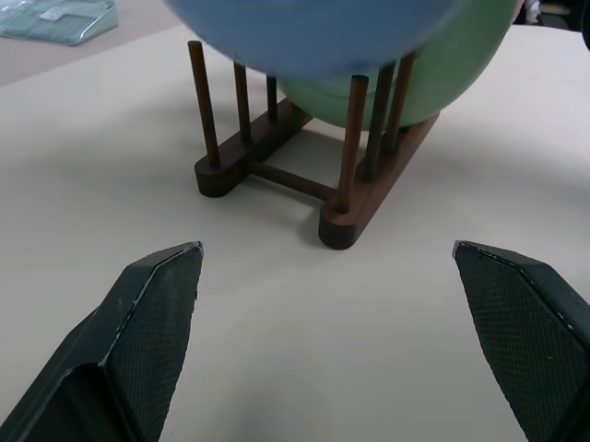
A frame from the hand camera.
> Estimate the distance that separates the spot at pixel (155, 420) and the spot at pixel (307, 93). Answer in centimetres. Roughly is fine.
25
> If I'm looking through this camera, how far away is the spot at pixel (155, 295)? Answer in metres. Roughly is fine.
0.07
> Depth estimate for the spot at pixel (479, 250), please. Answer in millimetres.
90
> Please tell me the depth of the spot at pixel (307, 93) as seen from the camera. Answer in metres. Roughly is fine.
0.27
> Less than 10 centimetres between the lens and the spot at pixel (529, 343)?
Yes
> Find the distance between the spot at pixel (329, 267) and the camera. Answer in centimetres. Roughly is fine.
20
